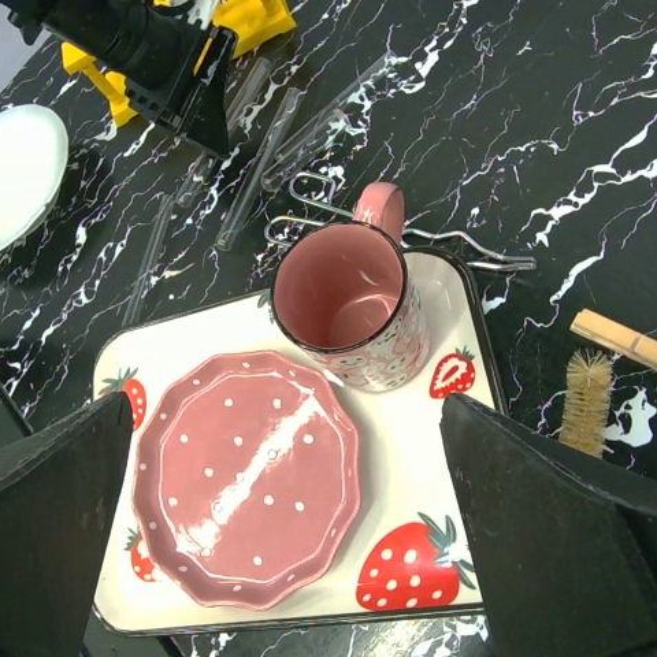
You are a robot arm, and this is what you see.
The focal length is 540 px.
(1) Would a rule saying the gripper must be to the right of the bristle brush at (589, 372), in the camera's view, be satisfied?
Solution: No
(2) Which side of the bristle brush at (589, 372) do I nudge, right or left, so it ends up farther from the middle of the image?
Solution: Left
